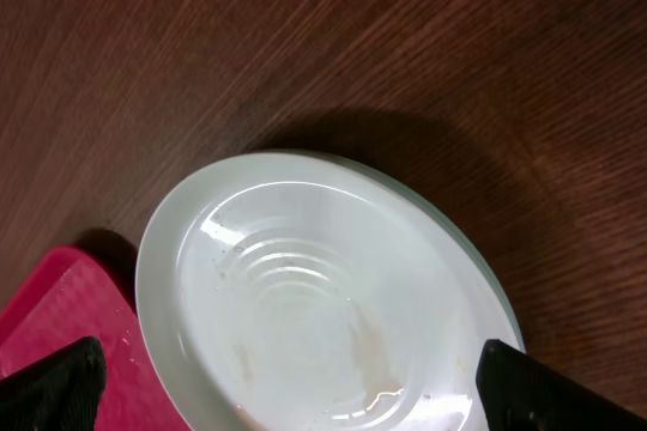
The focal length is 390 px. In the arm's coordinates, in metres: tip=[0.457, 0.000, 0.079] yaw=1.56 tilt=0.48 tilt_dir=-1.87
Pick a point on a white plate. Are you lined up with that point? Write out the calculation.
White plate: pixel (319, 298)
Where the gripper would land: (375, 249)
Gap right in the picture ~ -0.026 m
Gap up in the picture ~ -0.032 m
Picture right, in the arm's axes = (cos(yaw), sin(yaw)) = (cos(1.56), sin(1.56)) = (0.011, 1.000)
Picture up, in the arm's axes = (-sin(yaw), cos(yaw)) = (-1.000, 0.011)
Move = gap right * picture right + gap up * picture up = -0.026 * (0.011, 1.000) + (-0.032) * (-1.000, 0.011) = (0.032, -0.026) m
New position = tip + move = (0.457, 0.000) + (0.032, -0.026) = (0.489, -0.026) m
Distance to move = sqrt(0.032**2 + (-0.026)**2) = 0.041 m
Lined up (within 0.02 m)? 0.041 >= 0.02, so no
